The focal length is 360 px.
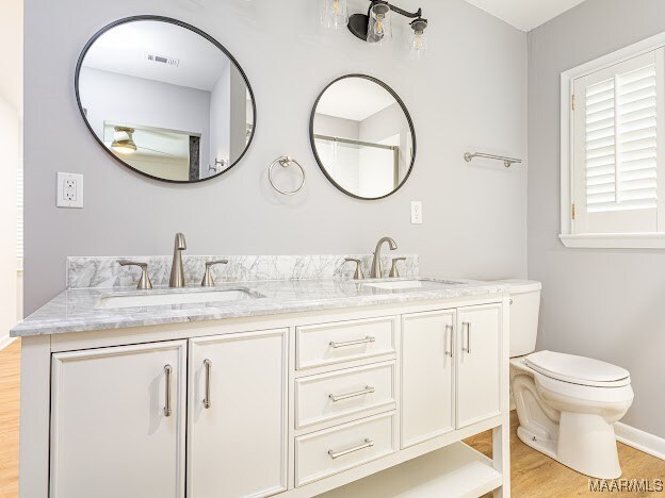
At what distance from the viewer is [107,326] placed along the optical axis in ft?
2.63

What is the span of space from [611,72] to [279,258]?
2084mm

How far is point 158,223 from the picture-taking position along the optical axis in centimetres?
140

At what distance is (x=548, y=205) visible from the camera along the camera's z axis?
2.38m

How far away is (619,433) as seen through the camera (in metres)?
1.97

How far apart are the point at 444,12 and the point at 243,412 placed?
2.35 m

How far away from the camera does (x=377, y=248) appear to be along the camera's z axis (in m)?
1.78

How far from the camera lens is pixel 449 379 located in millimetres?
1346

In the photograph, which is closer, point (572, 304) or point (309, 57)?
point (309, 57)

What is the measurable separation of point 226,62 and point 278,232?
74 cm

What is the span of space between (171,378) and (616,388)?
70.6 inches

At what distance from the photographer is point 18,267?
14.9ft

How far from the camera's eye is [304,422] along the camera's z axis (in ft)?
3.49

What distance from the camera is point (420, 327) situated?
1283 mm

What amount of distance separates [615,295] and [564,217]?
1.74 feet

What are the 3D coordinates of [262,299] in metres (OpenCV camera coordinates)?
(-0.21, 0.15, 1.08)

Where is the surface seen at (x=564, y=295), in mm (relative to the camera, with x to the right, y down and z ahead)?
(1450, 290, 2281)

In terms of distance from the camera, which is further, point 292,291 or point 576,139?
point 576,139

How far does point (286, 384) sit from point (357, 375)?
25 centimetres

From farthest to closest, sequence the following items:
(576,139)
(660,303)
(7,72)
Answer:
(7,72), (576,139), (660,303)

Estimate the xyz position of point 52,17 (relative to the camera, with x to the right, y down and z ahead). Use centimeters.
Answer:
(-96, -79, 125)

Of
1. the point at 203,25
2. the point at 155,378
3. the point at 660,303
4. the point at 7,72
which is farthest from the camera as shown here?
the point at 7,72

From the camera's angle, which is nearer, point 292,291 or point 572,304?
point 292,291
